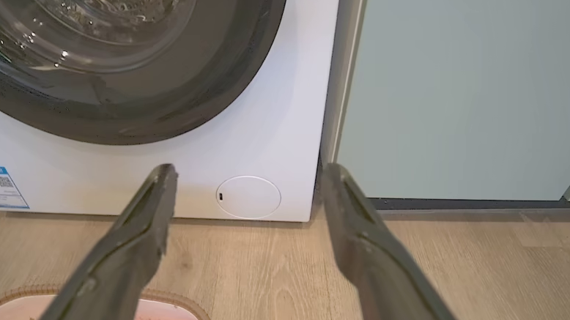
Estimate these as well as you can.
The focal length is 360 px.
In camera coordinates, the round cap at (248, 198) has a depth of 62.9 centimetres.
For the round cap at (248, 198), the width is 10.9 centimetres.
